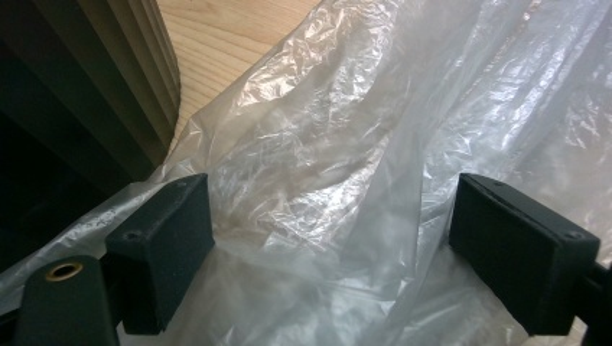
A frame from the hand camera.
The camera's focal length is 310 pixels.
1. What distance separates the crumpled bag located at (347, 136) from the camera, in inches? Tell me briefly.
The crumpled bag located at (347, 136) sits 4.2 inches from the camera.
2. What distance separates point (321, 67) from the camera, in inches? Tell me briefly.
Point (321, 67) sits 5.0 inches from the camera.
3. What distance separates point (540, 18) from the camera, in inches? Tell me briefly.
Point (540, 18) sits 5.7 inches from the camera.
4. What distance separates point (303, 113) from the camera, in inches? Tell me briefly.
Point (303, 113) sits 4.5 inches from the camera.
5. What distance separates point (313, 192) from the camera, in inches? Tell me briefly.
Point (313, 192) sits 3.8 inches from the camera.
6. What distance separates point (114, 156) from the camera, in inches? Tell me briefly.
Point (114, 156) sits 3.6 inches from the camera.
